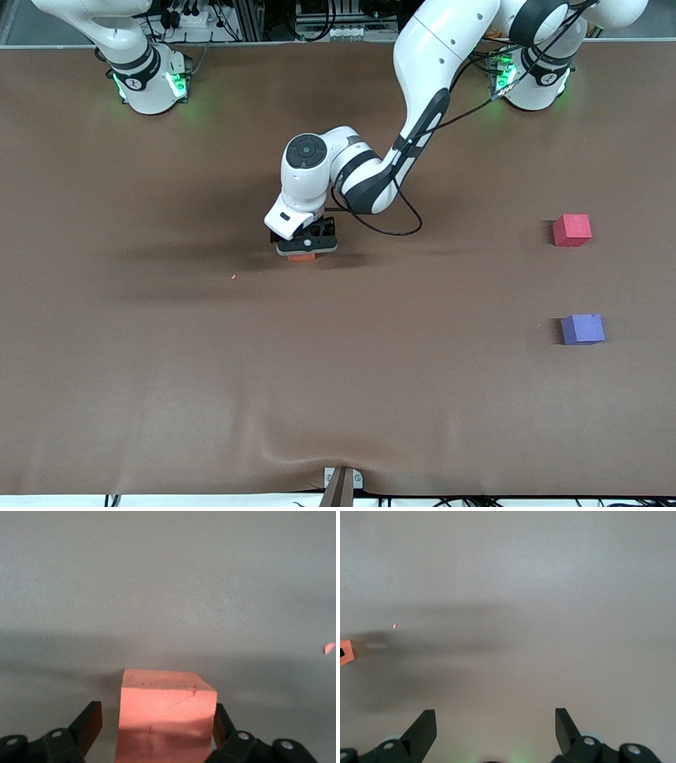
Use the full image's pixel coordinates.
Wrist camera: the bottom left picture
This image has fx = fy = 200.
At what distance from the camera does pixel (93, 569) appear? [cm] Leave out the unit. 16.3
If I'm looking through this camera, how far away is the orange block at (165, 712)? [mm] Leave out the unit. 122
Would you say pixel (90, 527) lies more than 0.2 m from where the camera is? no
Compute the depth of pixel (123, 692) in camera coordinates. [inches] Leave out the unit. 4.6
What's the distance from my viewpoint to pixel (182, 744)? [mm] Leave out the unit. 125
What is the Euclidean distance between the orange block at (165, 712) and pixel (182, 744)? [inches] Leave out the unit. 0.9
